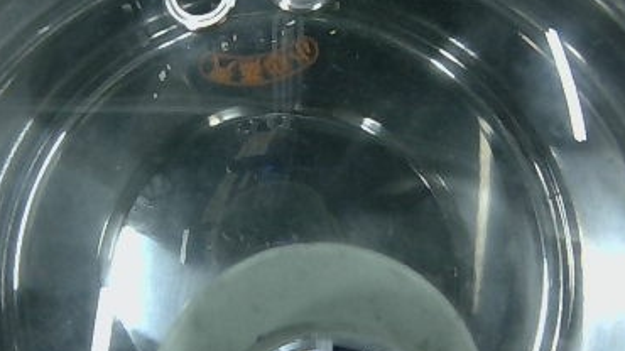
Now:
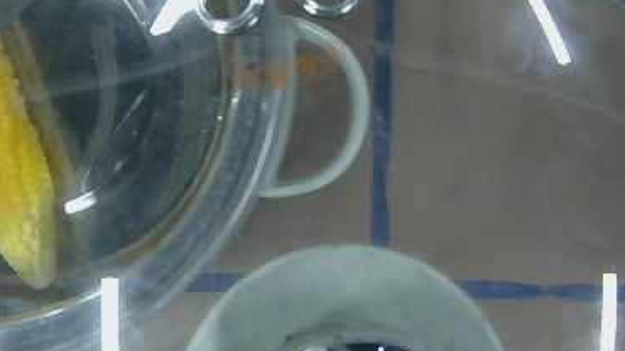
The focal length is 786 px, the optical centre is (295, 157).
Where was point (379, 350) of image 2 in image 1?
moved
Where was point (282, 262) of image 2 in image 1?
moved
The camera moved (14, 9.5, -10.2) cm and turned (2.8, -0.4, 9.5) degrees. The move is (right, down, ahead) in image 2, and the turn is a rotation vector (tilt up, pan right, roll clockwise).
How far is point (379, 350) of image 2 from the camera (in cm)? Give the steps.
In image 1: it moved, so can't triangulate
Estimated depth: about 14.2 cm
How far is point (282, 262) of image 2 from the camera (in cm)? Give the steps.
In image 1: it moved, so can't triangulate
Estimated depth: about 16.2 cm
